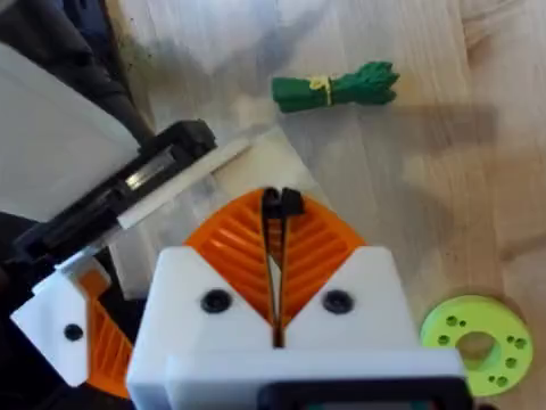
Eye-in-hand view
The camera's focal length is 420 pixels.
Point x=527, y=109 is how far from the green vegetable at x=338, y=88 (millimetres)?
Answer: 155 millimetres
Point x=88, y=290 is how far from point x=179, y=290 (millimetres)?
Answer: 105 millimetres
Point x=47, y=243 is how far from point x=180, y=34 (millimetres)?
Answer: 253 millimetres
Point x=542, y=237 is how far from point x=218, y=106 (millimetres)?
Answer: 302 millimetres
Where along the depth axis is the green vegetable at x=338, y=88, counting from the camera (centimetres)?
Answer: 33.9 centimetres
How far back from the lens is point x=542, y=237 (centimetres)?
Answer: 35.3 centimetres
